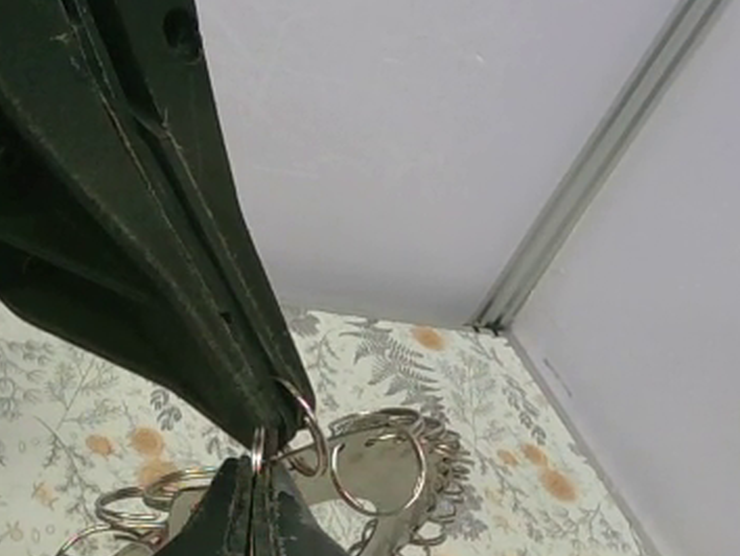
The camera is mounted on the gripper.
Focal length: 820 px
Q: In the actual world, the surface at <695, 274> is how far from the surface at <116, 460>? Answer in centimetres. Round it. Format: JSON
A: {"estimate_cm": 57}
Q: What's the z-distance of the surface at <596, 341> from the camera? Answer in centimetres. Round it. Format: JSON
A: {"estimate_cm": 92}
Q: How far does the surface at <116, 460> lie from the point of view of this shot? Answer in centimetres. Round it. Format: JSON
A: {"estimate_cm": 58}
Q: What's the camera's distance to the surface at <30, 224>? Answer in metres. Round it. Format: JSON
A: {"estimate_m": 0.17}
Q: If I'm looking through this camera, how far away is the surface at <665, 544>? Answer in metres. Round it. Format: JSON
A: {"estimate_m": 0.80}
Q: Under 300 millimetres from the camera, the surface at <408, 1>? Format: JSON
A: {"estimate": false}
